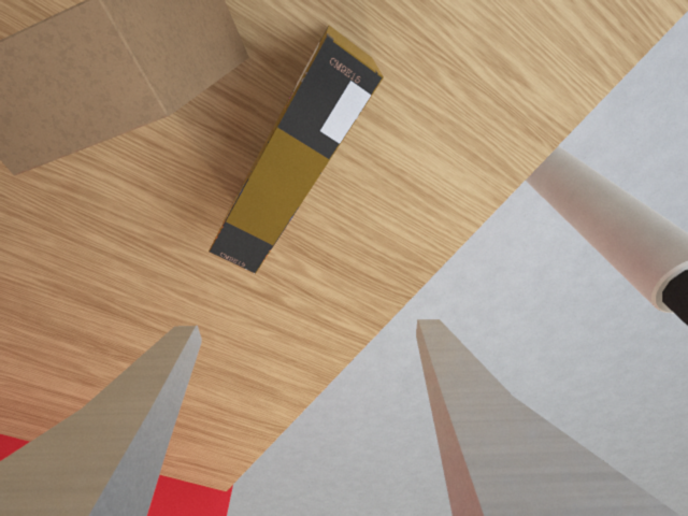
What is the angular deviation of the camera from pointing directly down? 35°
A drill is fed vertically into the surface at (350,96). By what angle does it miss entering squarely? 0°
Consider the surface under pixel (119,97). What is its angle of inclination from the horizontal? 0°
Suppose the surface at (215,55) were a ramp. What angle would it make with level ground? 90°
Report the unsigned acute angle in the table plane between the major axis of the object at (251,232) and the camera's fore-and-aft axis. 35°
